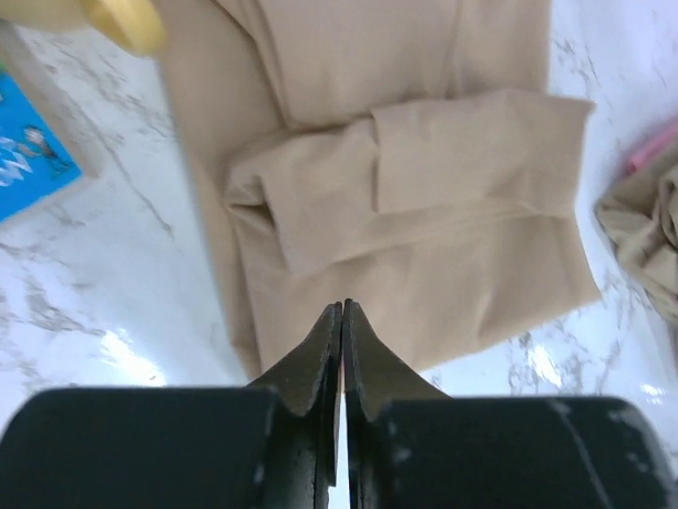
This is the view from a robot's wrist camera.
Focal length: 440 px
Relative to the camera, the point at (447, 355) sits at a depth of 28 centimeters.
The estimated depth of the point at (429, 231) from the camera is 27 centimeters.
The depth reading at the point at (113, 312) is 23 centimeters.
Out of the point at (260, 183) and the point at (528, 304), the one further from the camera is the point at (528, 304).
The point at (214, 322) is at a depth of 25 centimeters.
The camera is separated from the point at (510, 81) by 28 centimeters.
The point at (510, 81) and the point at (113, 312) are 28 centimeters apart.
